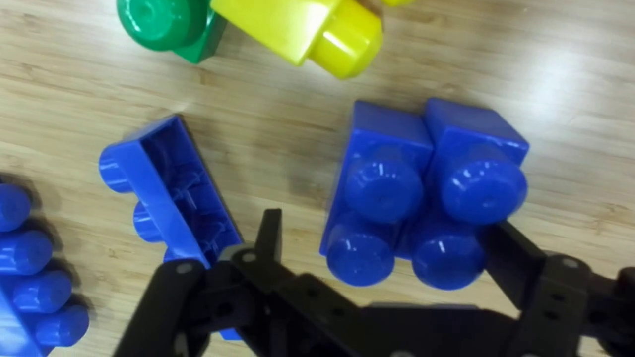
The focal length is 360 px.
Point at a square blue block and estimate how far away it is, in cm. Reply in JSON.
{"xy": [412, 195], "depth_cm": 12.5}
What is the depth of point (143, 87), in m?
0.178
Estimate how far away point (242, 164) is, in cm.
19.3
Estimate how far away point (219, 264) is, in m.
0.120
